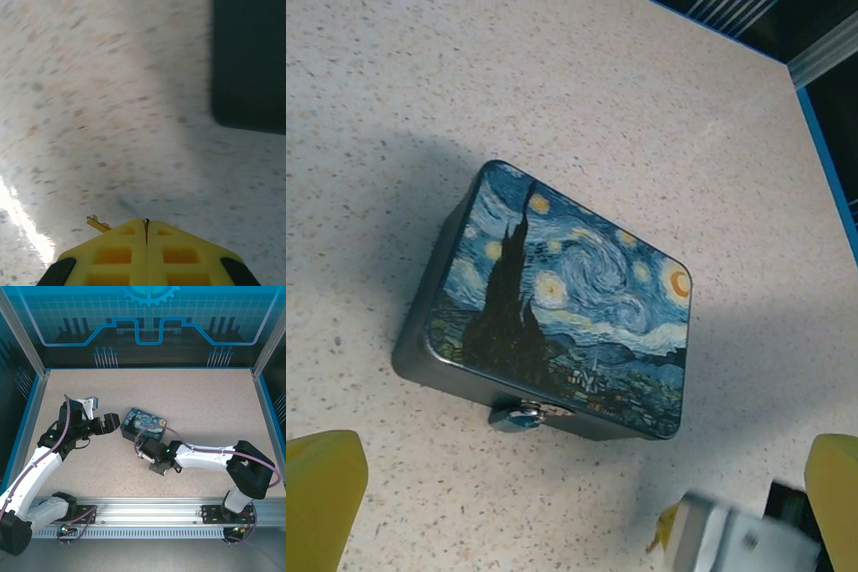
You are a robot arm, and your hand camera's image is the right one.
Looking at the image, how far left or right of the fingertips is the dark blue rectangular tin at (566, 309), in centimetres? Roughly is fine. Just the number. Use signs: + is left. 1
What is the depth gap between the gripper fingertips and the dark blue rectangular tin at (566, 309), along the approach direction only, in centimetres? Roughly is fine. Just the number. 17
